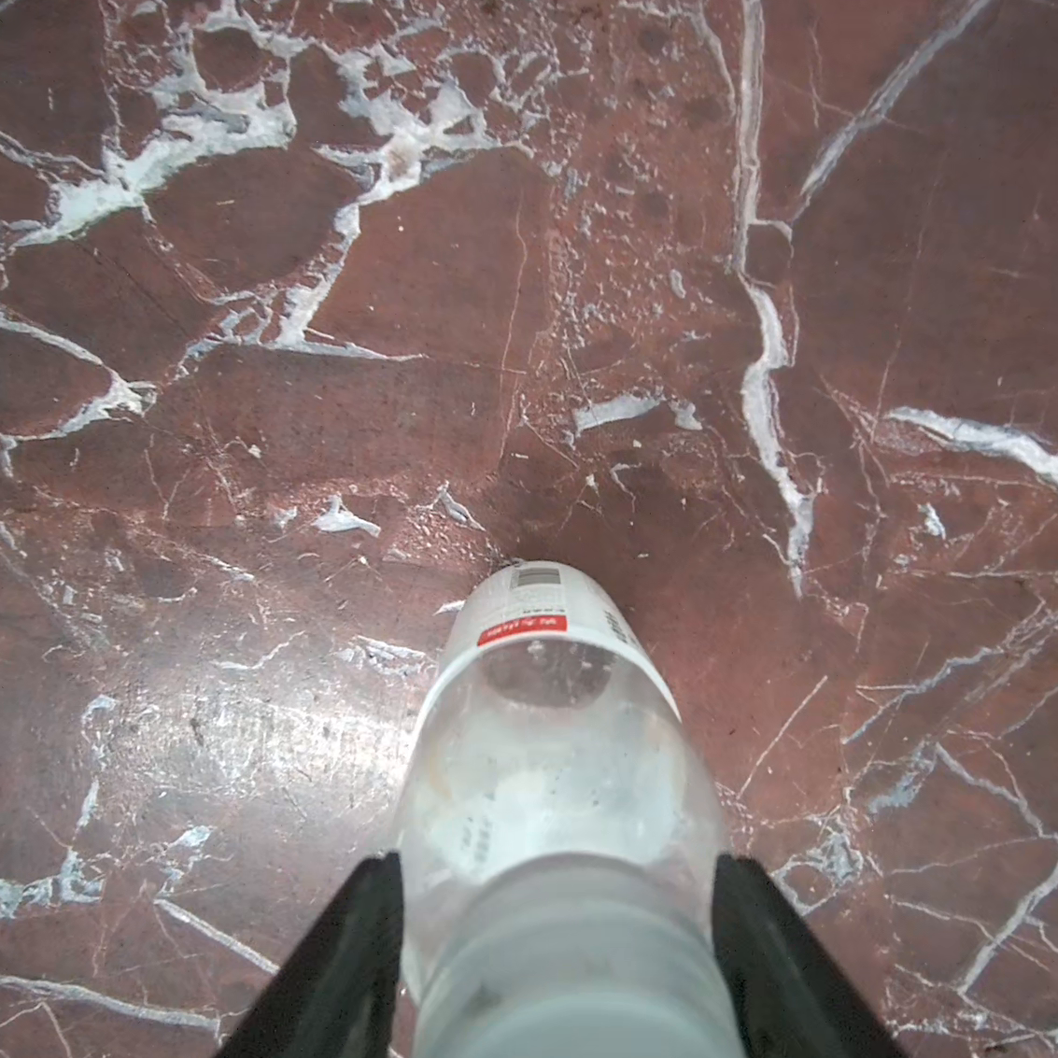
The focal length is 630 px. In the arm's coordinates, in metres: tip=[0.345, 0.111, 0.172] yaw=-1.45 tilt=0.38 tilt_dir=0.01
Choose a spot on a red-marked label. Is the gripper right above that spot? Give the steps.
Red-marked label: pixel (530, 624)
Spot straight below the gripper: (559, 891)
Gap right in the picture ≈ -0.005 m
Gap up in the picture ≈ 0.022 m
Picture right, in the arm's axes = (cos(yaw), sin(yaw)) = (cos(-1.45), sin(-1.45)) = (0.121, -0.993)
Picture up, in the arm's axes = (-sin(yaw), cos(yaw)) = (0.993, 0.121)
Move = gap right × picture right + gap up × picture up = -0.005 × (0.121, -0.993) + 0.022 × (0.993, 0.121) = (0.021, 0.008) m
Goal = tip + move = (0.345, 0.111) + (0.021, 0.008) = (0.366, 0.119) m
Length of the move = √(0.021² + 0.008²) = 0.022 m
Lined up (within 0.02 m)? 0.022 ≥ 0.02, so no
